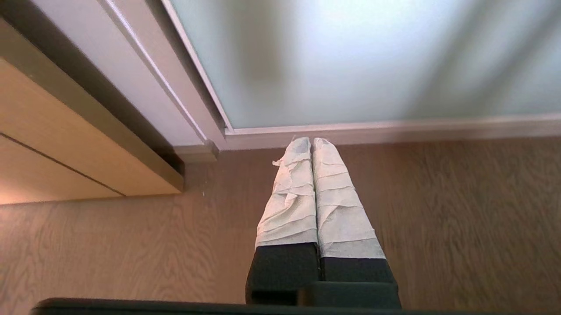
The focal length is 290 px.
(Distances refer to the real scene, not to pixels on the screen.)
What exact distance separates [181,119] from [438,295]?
2.117 feet

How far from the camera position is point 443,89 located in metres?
0.582

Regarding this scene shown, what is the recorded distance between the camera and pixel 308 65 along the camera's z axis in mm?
510

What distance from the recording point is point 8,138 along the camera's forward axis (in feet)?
1.423

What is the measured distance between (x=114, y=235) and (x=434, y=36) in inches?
31.05

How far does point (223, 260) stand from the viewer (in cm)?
64.1

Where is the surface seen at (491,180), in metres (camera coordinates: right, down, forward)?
(0.501, 0.042, 0.678)

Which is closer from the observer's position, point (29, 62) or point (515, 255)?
point (29, 62)

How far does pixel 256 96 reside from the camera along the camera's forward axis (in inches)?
23.07

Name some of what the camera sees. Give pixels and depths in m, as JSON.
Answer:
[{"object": "light wood cabinet", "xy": [52, 148], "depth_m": 0.463}]

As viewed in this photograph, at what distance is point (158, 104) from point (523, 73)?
0.699 meters

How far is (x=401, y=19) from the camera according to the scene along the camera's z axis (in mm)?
428

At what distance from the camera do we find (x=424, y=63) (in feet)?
1.691

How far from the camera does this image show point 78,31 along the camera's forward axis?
1.253ft

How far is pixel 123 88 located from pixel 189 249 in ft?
1.230

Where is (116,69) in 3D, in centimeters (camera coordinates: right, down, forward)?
(-26.4, -14.8, 44.7)

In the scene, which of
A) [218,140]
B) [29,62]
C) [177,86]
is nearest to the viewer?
[29,62]

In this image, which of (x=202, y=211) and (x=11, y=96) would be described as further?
(x=202, y=211)
